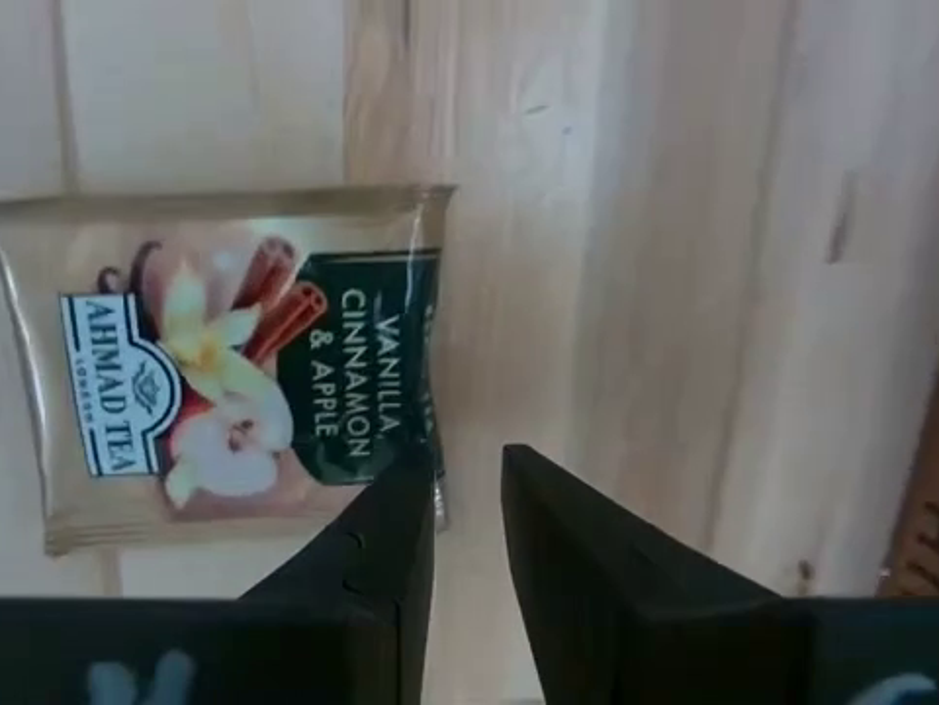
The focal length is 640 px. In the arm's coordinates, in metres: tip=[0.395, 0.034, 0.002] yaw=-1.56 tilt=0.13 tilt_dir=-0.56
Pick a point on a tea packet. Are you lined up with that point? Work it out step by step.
Tea packet: pixel (223, 314)
Going straight down, the gripper lands at: (456, 433)
Offset right in the picture ~ -0.042 m
Offset up in the picture ~ 0.025 m
Picture right, in the arm's axes = (cos(yaw), sin(yaw)) = (cos(-1.56), sin(-1.56)) = (0.011, -1.000)
Picture up, in the arm's axes = (-sin(yaw), cos(yaw)) = (1.000, 0.011)
Move = offset right * picture right + offset up * picture up = -0.042 * (0.011, -1.000) + 0.025 * (1.000, 0.011) = (0.025, 0.042) m
New position = tip + move = (0.395, 0.034) + (0.025, 0.042) = (0.420, 0.076) m
Distance to move = sqrt(0.025**2 + 0.042**2) = 0.049 m
Lined up (within 0.02 m)? 0.049 >= 0.02, so no
